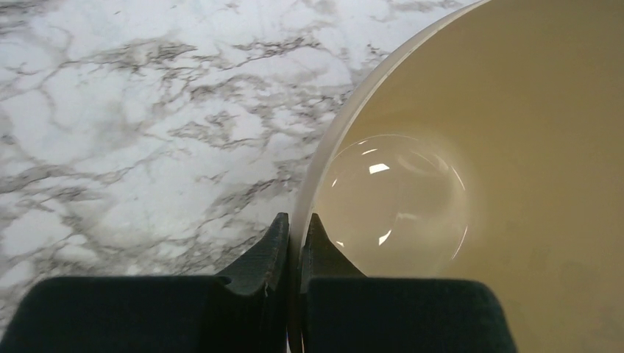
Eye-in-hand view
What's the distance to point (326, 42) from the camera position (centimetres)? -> About 38.6 centimetres.
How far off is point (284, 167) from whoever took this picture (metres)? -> It's about 0.360 metres away.
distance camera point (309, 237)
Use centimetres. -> Maybe 10.8 centimetres.
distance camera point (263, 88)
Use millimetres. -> The camera is 365 millimetres from point (263, 88).
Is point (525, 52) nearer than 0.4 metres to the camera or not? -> Yes
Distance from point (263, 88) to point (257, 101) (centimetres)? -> roughly 1.7 centimetres
